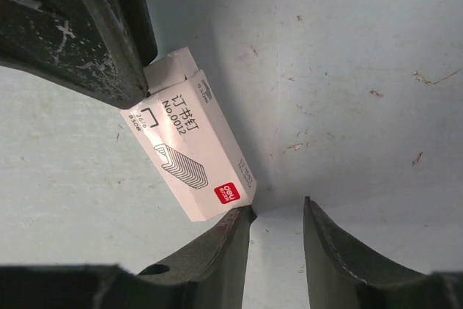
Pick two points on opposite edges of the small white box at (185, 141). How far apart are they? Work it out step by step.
True size ≈ 3.1 cm
Edge pixels: (152, 161), (225, 120)
Size in the image = √((225 − 152)² + (161 − 120)²) = 84 px
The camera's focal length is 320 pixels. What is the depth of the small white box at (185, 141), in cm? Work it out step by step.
Depth = focal length × true size ÷ size in the image = 320 × 3.1 ÷ 84 = 11.8 cm
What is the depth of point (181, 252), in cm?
8.6
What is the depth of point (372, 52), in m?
0.119
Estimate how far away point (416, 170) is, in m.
0.144
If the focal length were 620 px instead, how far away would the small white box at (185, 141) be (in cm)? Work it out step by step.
Depth = focal length × true size ÷ size in the image = 620 × 3.1 ÷ 84 = 22.9 cm
